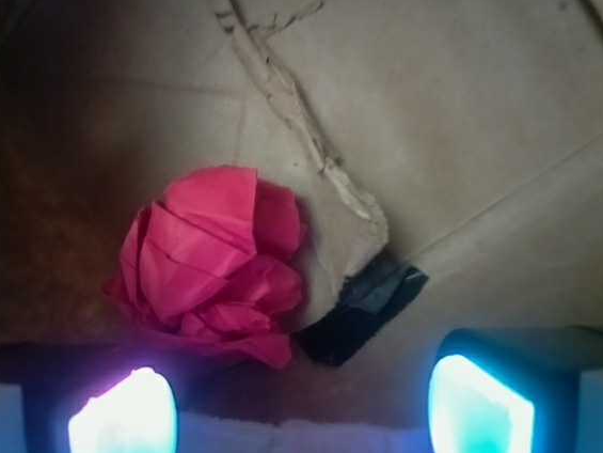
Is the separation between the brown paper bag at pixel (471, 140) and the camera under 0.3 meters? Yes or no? yes
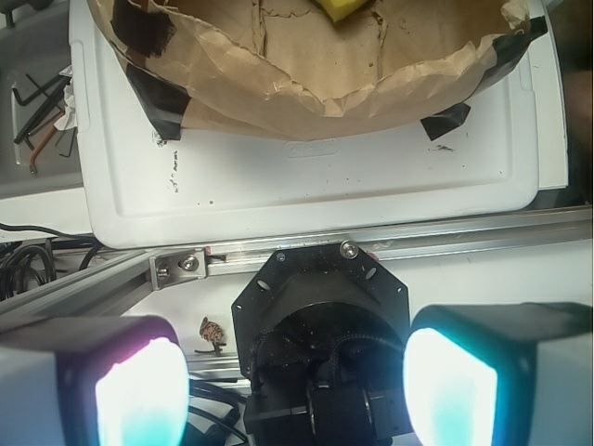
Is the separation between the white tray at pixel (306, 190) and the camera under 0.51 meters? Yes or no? yes
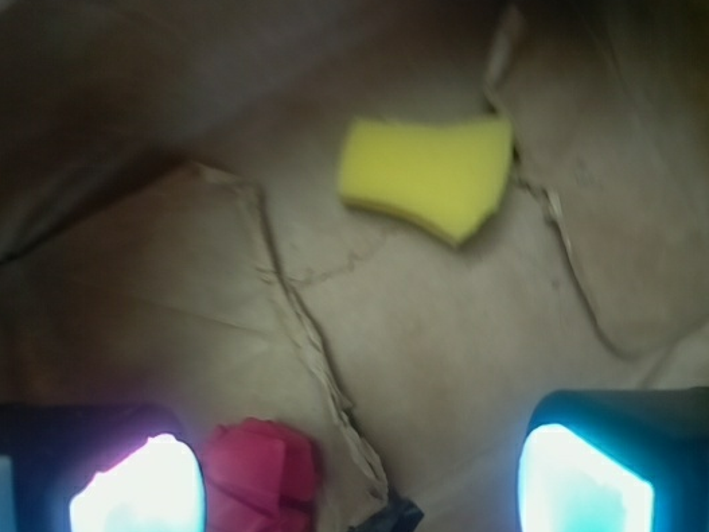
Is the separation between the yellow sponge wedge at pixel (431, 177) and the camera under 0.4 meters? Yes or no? yes
